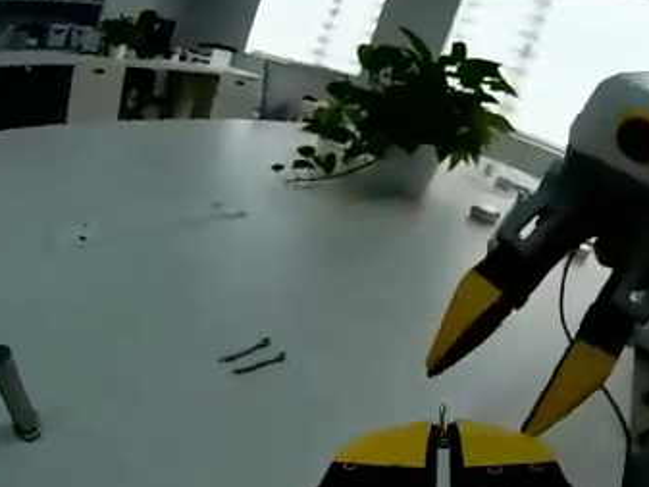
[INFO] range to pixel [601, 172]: 0.16 m
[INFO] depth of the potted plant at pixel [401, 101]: 0.80 m
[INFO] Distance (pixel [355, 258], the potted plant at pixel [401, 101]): 0.42 m
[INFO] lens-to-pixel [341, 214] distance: 0.69 m
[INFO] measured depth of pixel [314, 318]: 0.41 m
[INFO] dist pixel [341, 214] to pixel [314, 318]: 0.31 m
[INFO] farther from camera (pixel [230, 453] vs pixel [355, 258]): pixel [355, 258]
